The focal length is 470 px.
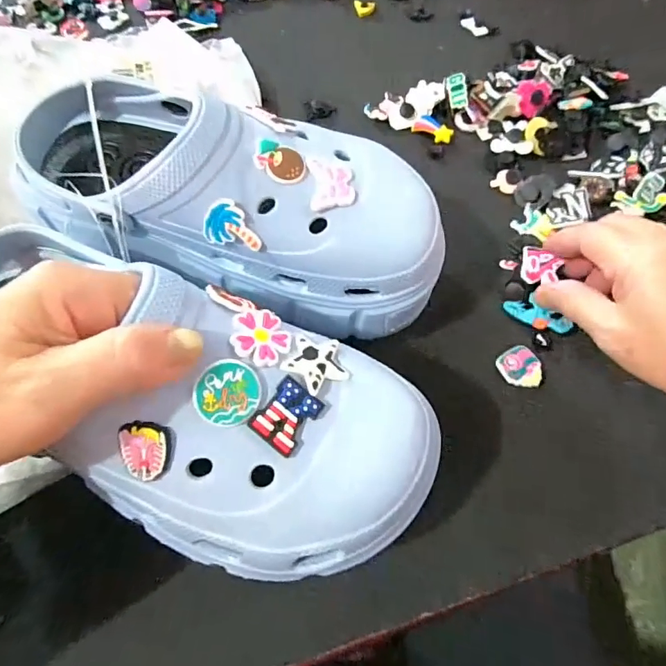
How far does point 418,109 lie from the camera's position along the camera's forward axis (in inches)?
14.67

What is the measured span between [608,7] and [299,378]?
504 millimetres

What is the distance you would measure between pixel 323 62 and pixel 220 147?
25.9 centimetres

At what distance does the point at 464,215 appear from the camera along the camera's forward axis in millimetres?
342

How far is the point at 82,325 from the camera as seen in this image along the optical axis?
16.5 cm

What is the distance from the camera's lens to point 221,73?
1.228 ft

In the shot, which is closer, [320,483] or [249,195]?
[320,483]

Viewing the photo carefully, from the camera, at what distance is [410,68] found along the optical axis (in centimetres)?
41.1

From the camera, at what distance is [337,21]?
1.448 ft

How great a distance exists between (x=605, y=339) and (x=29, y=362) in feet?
0.837

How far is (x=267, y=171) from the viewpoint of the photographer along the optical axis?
0.733 feet

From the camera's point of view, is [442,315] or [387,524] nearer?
[387,524]

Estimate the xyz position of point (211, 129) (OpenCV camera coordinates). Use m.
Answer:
(-0.058, -0.097, 0.218)

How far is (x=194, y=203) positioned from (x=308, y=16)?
1.116ft

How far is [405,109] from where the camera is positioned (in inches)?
14.57

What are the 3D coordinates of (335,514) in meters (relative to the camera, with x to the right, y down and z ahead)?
(0.001, 0.069, 0.190)

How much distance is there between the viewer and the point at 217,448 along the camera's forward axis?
7.34 inches

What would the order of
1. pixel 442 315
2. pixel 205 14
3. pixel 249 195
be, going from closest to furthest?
pixel 249 195, pixel 442 315, pixel 205 14

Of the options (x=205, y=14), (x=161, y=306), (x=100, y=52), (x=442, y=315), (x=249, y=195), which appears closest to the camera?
(x=161, y=306)

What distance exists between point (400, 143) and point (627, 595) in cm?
64.5

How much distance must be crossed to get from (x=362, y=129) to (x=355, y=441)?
277 mm

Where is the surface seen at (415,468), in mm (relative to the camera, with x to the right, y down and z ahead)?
(33, 53, 195)

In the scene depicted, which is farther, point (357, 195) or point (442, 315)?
point (442, 315)
